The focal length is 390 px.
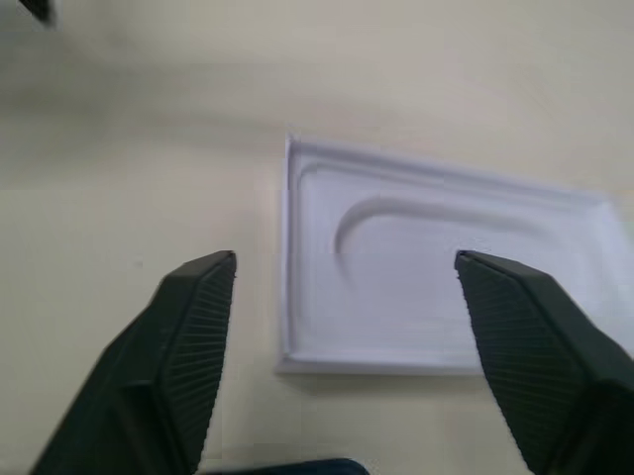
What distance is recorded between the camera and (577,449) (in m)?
0.061

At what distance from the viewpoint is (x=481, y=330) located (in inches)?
3.39

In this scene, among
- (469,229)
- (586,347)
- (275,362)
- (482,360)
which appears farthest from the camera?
(469,229)

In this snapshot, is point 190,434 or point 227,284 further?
point 227,284

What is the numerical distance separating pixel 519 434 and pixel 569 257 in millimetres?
148

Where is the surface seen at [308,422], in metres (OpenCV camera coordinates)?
(-0.001, 0.057, 0.120)

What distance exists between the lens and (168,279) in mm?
75

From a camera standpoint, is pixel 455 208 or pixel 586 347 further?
pixel 455 208

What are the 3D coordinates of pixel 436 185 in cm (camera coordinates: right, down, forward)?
(6.0, -2.5, 18.9)

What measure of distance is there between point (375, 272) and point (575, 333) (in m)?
0.093

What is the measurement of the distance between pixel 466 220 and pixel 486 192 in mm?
26

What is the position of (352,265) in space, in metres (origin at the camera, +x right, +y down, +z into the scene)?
(0.016, 0.011, 0.153)

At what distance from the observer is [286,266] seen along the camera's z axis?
5.74 inches

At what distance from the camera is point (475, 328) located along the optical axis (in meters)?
0.089

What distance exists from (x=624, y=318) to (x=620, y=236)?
5.2 cm

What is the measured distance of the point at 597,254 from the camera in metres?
0.194

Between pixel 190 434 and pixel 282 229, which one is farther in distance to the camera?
pixel 282 229

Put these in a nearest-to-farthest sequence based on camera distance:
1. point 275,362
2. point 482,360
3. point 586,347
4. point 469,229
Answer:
point 586,347
point 482,360
point 275,362
point 469,229

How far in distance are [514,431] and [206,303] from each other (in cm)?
6.3

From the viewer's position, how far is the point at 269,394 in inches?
4.75

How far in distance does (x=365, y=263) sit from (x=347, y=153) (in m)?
0.059

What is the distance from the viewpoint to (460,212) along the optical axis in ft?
0.602

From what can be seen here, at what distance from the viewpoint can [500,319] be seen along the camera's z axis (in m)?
0.078
